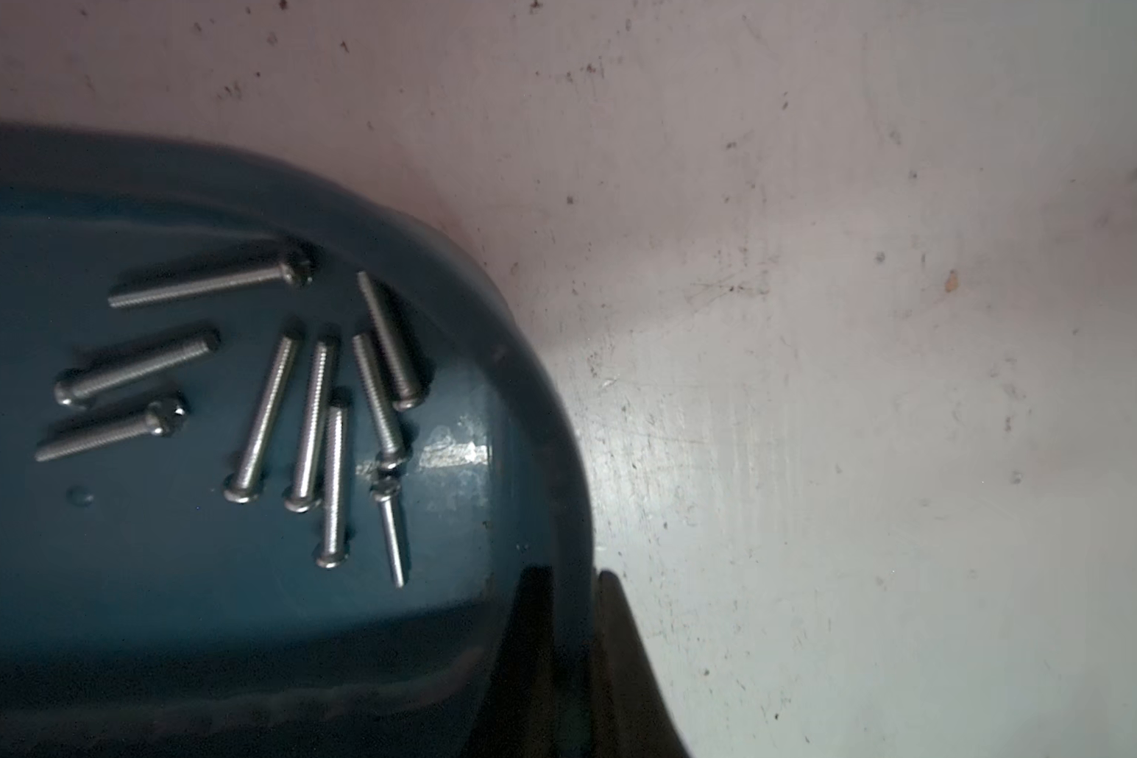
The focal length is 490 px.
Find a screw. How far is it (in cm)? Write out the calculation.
Pixel: (157, 420)
Edge pixels: (43, 462), (186, 409)
Size in the image = √((186 - 43)² + (462 - 409)²) = 153 px
Physical size ≈ 3.7 cm
Distance from the camera = focal length · physical size / size in the image = 490 · 3.7 / 153 = 11.8 cm
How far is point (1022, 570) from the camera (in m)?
0.180
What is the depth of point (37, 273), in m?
0.108
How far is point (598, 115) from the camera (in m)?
0.119
